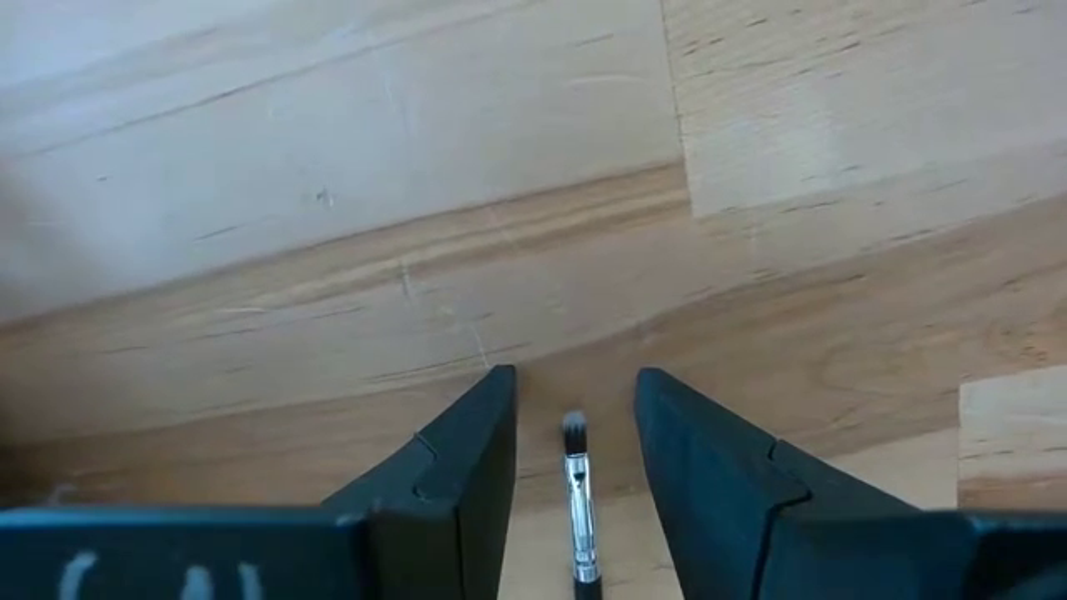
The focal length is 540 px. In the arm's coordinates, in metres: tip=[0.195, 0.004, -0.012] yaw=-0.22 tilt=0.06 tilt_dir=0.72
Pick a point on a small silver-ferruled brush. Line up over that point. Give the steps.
Small silver-ferruled brush: at (581, 499)
Spot straight below the gripper: (587, 400)
Offset right in the image: about -0.001 m
Offset up in the image: about -0.019 m
Image right, in the arm's axes = (cos(yaw), sin(yaw)) = (cos(-0.22), sin(-0.22)) = (0.976, -0.218)
Image up, in the arm's axes = (-sin(yaw), cos(yaw)) = (0.218, 0.976)
Move = offset right * image right + offset up * image up = -0.001 * (0.976, -0.218) + (-0.019) * (0.218, 0.976) = (-0.005, -0.018) m
New position = tip + move = (0.195, 0.004) + (-0.005, -0.018) = (0.190, -0.014) m
Length of the move = sqrt((-0.005)^2 + (-0.018)^2) = 0.019 m
Lined up already (within 0.02 m)? 0.019 < 0.02, so yes
